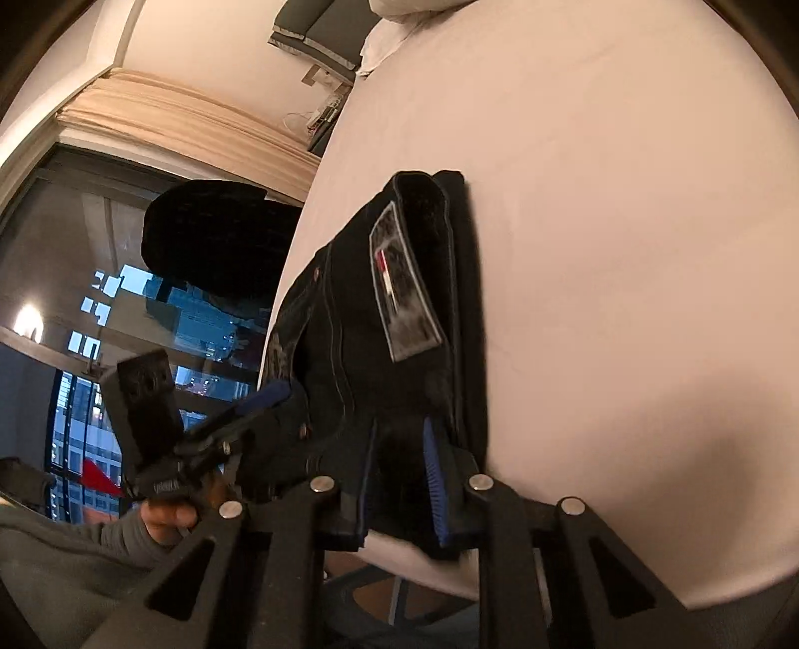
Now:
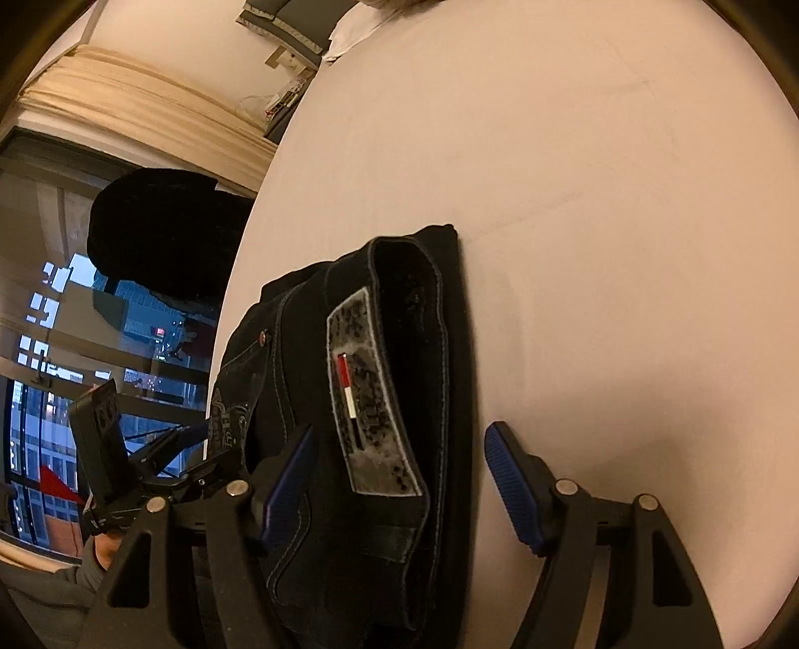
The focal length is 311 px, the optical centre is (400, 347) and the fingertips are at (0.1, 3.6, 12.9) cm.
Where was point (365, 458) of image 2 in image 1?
[399, 321]
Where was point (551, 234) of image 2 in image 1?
[542, 162]
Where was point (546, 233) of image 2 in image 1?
[538, 162]
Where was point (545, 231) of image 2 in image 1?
[537, 161]
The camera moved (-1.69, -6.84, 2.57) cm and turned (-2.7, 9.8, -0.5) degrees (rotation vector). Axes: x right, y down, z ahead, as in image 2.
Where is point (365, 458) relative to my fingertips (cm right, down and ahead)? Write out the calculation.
Match in image 1: (399, 321)
Lens distortion: small
With the camera's turn undone = (399, 321) rotated by (2.7, -9.8, 0.5) degrees = (345, 305)
Disparity in y = 305 - 458 = -153 px
Pixels from centre = 305 - 347 = -42 px
Depth = (focal length * move down - pixels from centre * move ahead) / disparity = (311 * (-6.84) - (-42) * 2.57) / (-153) = (-2127.24 - (-107.94)) / (-153) = -2019.3 / (-153) = 13.2 cm
Right of the camera ≈ -1.6 cm
Down from the camera ≈ 5.0 cm
Offset = (right, down, depth) - fingertips = (-1.6, 5.0, 13.2) - (0.1, 3.6, 12.9) = (-1.7, 1.4, 0.3) cm
Is that point where the fingertips would close? maybe
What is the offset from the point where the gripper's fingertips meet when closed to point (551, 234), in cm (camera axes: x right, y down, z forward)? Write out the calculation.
Match in image 1: (542, 162)
Lens distortion: too large to triangulate
Estimated depth ≈ 14.0 cm
Right of the camera ≈ 7.8 cm
Down from the camera ≈ -5.8 cm
Offset = (right, down, depth) - fingertips = (7.8, -5.8, 14.0) - (0.1, 3.6, 12.9) = (7.7, -9.4, 1.1) cm
Is that point where the fingertips would close? no
